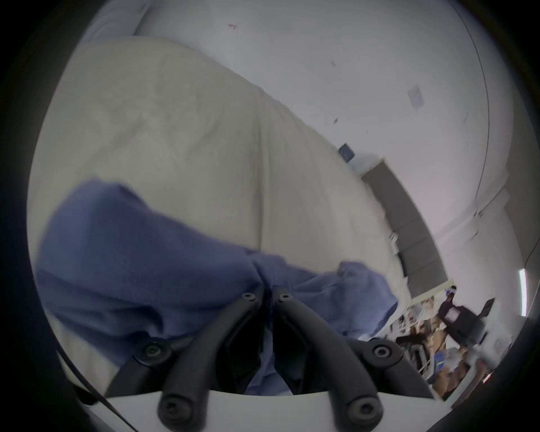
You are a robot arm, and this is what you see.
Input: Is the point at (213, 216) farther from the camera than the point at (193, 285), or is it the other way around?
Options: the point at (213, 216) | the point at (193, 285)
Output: the point at (213, 216)
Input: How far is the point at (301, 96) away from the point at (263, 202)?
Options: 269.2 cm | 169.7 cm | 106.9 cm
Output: 106.9 cm
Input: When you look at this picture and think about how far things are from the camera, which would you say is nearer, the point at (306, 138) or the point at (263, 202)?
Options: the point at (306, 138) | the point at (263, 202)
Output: the point at (263, 202)
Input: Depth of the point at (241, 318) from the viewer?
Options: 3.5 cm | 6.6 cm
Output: 6.6 cm
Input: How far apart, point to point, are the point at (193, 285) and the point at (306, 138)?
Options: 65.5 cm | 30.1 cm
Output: 65.5 cm
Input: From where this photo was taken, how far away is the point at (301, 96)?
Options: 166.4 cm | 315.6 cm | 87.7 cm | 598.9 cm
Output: 87.7 cm
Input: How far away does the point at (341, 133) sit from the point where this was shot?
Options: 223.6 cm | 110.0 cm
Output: 110.0 cm
